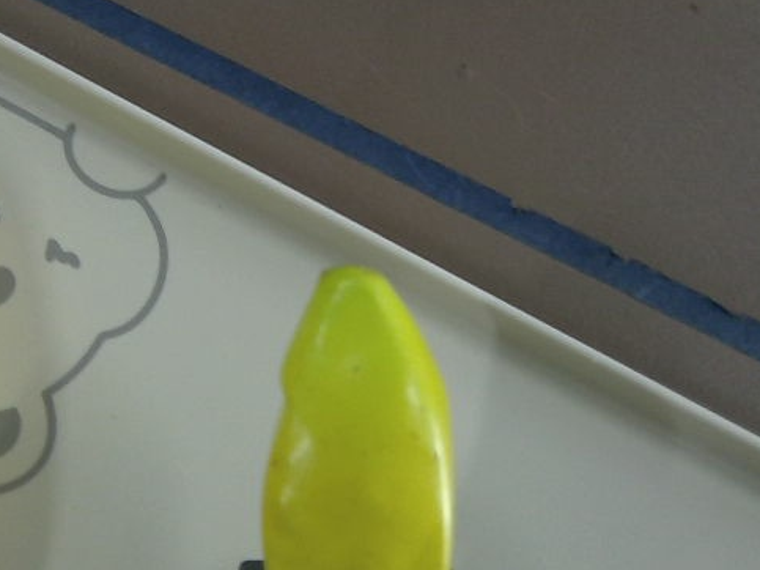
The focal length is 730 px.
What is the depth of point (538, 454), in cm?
19.4
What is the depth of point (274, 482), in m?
0.135
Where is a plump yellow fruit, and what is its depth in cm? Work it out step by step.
Position in the image: (359, 495)
Edges: (279, 426), (449, 426)
Apparent size = 449 - 279 = 170 px
True size: about 3.1 cm
Depth = focal length * true size / apparent size = 730 * 3.1 / 170 = 13.3 cm
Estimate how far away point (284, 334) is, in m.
0.199
